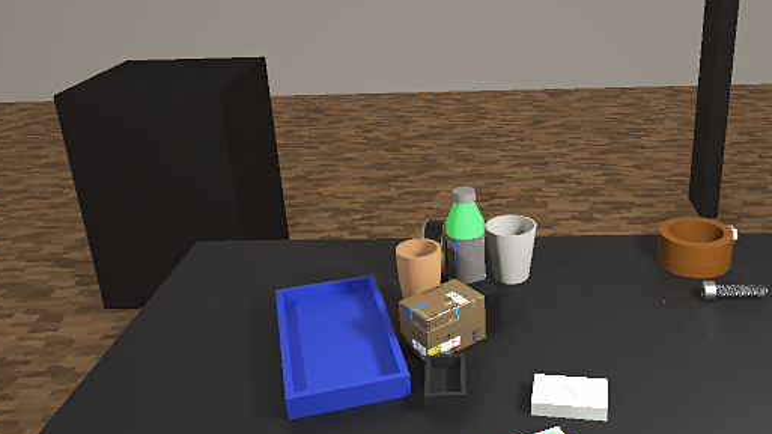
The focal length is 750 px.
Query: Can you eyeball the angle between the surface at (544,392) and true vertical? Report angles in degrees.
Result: Approx. 89 degrees
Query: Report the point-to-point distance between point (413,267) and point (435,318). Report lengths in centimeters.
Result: Approx. 9.4 centimeters
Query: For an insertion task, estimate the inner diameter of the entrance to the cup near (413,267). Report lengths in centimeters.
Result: Approx. 4.9 centimeters
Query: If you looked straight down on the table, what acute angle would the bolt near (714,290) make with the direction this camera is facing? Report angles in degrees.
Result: Approx. 79 degrees
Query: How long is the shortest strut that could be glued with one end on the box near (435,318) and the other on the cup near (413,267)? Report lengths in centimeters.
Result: Approx. 2.0 centimeters
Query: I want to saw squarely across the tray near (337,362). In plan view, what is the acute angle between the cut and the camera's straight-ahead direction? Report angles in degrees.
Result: Approx. 80 degrees
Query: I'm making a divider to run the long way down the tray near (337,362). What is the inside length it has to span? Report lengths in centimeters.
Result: Approx. 22.5 centimeters
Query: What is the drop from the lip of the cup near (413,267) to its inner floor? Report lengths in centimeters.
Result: Approx. 8.3 centimeters
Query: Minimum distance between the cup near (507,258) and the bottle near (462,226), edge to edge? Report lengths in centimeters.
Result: Approx. 0.9 centimeters
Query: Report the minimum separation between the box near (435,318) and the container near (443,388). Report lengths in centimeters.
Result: Approx. 1.0 centimeters
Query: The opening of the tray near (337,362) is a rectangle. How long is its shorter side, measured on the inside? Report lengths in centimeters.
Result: Approx. 11.5 centimeters
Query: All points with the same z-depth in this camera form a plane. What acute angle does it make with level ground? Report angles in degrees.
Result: Approx. 66 degrees
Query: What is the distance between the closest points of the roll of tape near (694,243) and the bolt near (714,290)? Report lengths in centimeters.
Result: Approx. 4.4 centimeters
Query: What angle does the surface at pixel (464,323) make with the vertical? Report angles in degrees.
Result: Approx. 0 degrees
